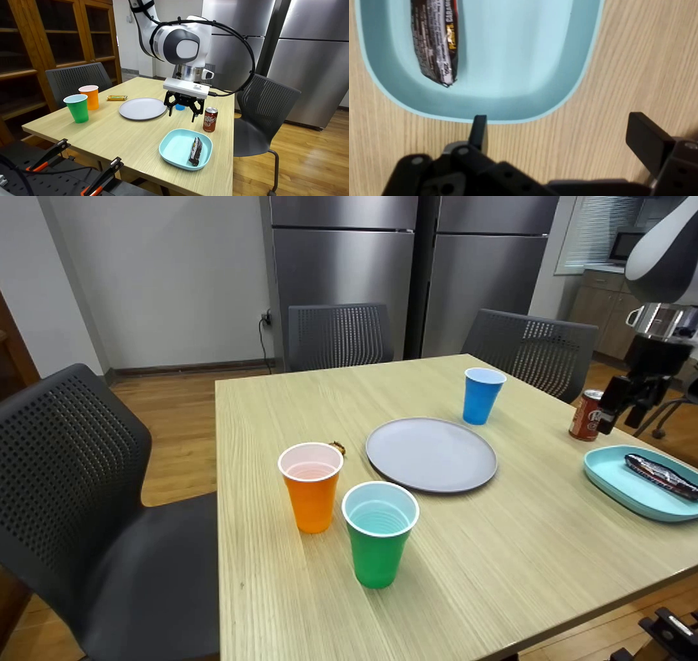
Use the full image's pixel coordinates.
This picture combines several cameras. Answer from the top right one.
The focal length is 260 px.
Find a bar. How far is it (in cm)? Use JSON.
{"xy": [435, 26], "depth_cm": 19.8}
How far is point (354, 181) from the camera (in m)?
0.268
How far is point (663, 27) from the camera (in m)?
0.254
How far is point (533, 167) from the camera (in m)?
0.289
